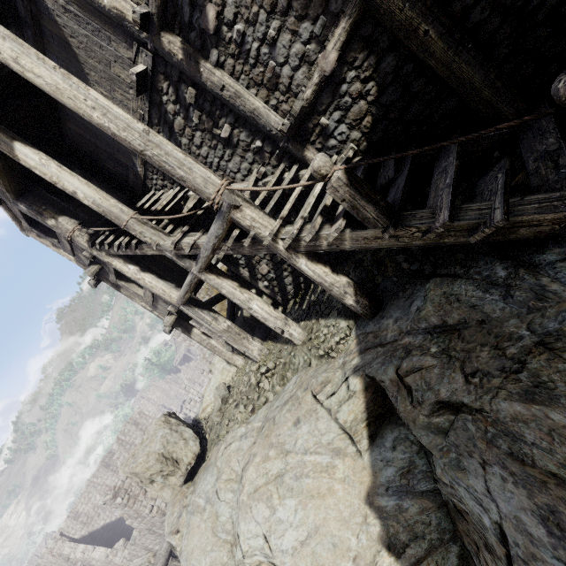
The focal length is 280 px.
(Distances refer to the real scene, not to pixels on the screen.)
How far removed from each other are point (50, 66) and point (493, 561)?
25.8 ft

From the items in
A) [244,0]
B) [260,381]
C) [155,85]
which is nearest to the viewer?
[244,0]

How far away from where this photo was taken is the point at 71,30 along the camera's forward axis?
5.59 metres

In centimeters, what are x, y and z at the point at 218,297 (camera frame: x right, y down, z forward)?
(-254, 58, 1120)

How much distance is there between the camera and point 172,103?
234 inches

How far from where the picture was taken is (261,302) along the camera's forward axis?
6594 mm

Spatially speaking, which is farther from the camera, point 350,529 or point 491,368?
point 350,529

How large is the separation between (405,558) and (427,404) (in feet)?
6.77

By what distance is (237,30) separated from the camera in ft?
14.7

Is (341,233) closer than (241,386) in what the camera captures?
Yes

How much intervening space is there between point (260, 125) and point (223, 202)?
216cm

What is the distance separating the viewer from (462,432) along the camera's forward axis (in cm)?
278

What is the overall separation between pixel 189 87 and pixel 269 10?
2.08 meters

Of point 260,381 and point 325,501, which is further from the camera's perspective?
point 260,381

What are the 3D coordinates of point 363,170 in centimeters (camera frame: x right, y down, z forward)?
(129, -180, 453)

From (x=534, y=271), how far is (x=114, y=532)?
1674 inches

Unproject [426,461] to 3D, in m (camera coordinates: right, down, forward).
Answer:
(1.88, 2.34, 3.71)

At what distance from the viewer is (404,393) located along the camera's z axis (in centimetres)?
356

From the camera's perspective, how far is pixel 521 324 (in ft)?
8.86

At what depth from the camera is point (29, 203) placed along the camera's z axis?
7.25 meters

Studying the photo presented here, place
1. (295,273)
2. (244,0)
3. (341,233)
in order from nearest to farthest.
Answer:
(341,233) < (244,0) < (295,273)

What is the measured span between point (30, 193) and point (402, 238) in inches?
359

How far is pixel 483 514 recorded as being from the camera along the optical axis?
101 inches
